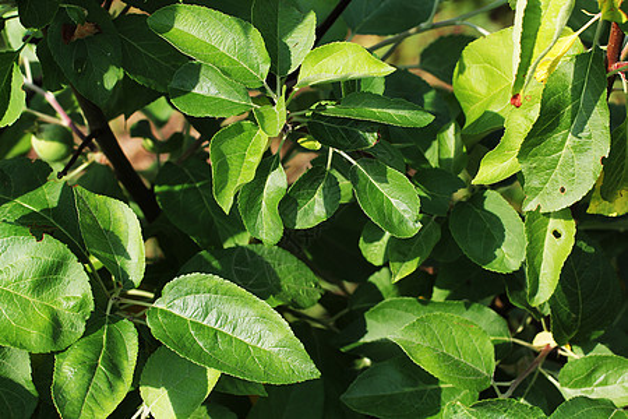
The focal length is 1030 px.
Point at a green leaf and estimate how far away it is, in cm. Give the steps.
Position in the image: (228, 331)
Endpoints: (158, 299), (318, 375)
Apparent span = √((318 - 158)² + (375 - 299)²) = 177 px
Real span ≈ 7.9 cm
Depth = focal length × real span / apparent span = 1030 × 7.9 / 177 = 46.0 cm
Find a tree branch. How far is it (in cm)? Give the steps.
Position in the image: (117, 158)
Endpoints: (73, 88), (155, 218)
Apparent span = √((155 - 73)² + (218 - 88)²) = 154 px
Real span ≈ 8.7 cm
Depth = focal length × real span / apparent span = 1030 × 8.7 / 154 = 58.2 cm
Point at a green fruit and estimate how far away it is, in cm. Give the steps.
Position in the image: (53, 143)
Endpoints: (31, 141), (73, 144)
Apparent span = √((73 - 31)² + (144 - 141)²) = 42 px
Real span ≈ 2.4 cm
Depth = focal length × real span / apparent span = 1030 × 2.4 / 42 = 58.9 cm
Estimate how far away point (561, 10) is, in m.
0.42
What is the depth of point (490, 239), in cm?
51.9
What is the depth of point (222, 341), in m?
0.46
